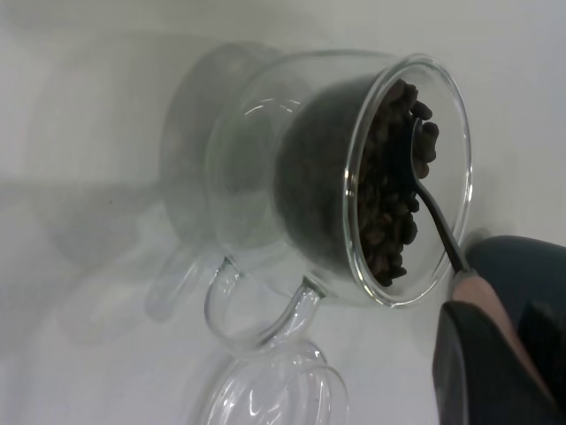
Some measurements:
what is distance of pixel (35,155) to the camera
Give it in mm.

~174mm

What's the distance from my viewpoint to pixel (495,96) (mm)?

~437mm

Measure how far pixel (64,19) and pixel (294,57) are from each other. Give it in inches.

~4.4in

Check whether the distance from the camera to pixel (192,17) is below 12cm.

no

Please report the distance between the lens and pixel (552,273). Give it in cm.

~37.5cm

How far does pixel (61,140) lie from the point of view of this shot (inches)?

~7.1in

